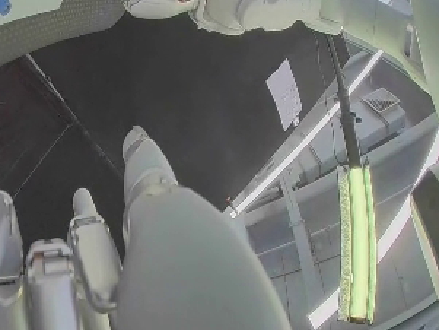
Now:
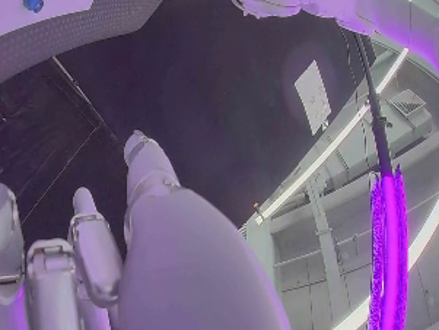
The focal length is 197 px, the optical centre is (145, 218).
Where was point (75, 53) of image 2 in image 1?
[45, 50]
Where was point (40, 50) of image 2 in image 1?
[9, 50]
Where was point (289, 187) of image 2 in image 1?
[263, 181]
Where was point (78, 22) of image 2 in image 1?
[47, 21]
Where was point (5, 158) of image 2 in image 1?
out of view
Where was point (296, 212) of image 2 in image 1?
[270, 205]
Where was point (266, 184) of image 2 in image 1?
[238, 179]
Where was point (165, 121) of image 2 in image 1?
[137, 118]
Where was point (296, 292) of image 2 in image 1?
[272, 283]
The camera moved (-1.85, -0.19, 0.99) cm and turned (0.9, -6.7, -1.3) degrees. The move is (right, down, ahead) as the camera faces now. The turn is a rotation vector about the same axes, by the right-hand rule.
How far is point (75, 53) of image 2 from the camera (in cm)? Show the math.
In image 1: (45, 50)
Lens distortion: too large to triangulate
Depth: about 80.8 cm
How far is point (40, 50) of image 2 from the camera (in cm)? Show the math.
In image 1: (9, 50)
Lens distortion: too large to triangulate
Depth: about 26.8 cm
